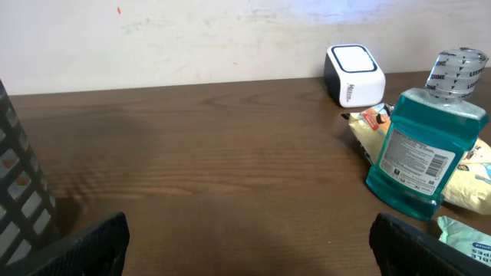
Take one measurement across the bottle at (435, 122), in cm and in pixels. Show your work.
Real size ≈ 17.2 cm
Endpoints: (388, 205), (477, 50)
Size in the image = √((477 - 388)² + (205 - 50)²) = 179 px
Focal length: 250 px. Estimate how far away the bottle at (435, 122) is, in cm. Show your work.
Depth = focal length × real size / size in the image = 250 × 17.2 / 179 = 24.0 cm
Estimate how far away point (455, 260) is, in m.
0.061
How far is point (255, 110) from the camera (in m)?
0.483
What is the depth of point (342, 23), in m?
0.546
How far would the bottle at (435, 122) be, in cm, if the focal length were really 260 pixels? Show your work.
Depth = focal length × real size / size in the image = 260 × 17.2 / 179 = 25.0 cm
